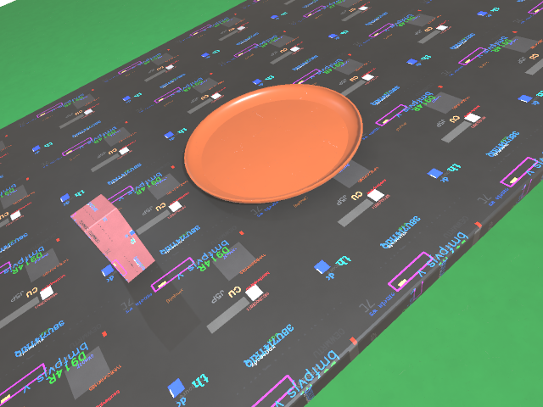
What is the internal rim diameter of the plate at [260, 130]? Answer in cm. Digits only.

24

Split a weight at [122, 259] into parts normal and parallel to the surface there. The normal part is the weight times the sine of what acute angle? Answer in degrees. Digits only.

0

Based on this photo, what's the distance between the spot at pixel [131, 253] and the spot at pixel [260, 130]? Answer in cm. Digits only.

26

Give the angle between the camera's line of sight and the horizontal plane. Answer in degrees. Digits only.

46

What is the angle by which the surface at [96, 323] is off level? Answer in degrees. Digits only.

0

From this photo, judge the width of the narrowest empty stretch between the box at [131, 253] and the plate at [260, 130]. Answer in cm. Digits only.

10

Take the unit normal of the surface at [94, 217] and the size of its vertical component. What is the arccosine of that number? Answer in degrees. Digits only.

1

